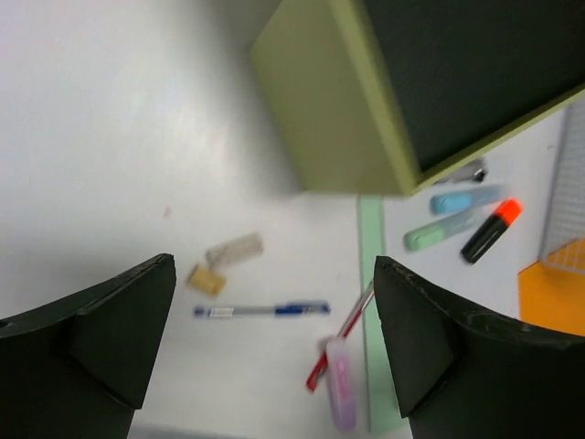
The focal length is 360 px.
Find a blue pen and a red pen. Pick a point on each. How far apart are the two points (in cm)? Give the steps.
Blue pen: pixel (293, 308), depth ≈ 39.2 cm
Red pen: pixel (317, 372), depth ≈ 40.9 cm
Difference in the image plane ≈ 8.2 cm
Depth difference = 40.9 - 39.2 = 1.7 cm
Straight-line distance = sqrt(difference in the image plane^2 + depth difference^2) = sqrt(8.2^2 + 1.7^2) = 8.4 cm
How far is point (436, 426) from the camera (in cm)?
8.8
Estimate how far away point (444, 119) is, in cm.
25.7
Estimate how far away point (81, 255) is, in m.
0.321
